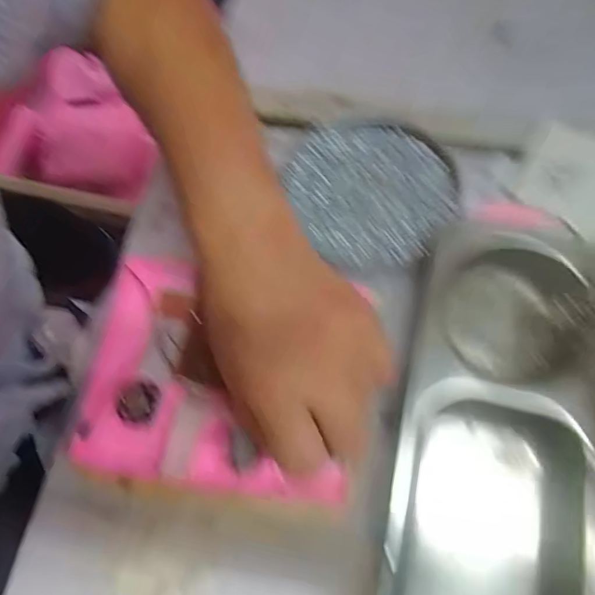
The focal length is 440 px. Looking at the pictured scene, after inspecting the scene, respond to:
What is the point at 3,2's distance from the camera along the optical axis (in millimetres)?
219

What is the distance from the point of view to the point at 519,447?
27.2 cm

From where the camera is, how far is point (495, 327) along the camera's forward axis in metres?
0.309

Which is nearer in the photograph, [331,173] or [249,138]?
[249,138]

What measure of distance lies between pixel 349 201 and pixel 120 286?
18.1 centimetres

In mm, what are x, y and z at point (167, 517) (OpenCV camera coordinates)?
(-82, 140, 280)

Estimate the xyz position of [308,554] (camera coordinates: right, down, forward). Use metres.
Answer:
(0.007, 0.164, 0.281)

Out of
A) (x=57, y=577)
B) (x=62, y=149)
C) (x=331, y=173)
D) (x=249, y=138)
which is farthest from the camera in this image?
(x=62, y=149)

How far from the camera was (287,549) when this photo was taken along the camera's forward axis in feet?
0.924

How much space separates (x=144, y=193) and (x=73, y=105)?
0.794 feet

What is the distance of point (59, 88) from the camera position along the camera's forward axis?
851 millimetres

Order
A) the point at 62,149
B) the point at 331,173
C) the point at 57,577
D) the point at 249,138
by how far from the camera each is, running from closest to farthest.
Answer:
the point at 249,138 → the point at 57,577 → the point at 331,173 → the point at 62,149

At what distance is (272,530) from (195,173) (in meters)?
0.226

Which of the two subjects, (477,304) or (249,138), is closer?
(249,138)

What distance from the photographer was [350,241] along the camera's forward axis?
1.085 ft

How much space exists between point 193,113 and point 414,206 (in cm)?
17.6

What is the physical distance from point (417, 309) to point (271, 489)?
0.490 feet

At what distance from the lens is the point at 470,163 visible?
362mm

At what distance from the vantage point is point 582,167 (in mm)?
341

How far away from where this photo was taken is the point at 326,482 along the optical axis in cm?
25.0

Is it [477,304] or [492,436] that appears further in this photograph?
[477,304]

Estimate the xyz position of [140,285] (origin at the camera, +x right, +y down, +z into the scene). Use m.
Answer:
(-0.107, -0.008, 0.301)

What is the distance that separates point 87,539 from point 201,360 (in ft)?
0.452
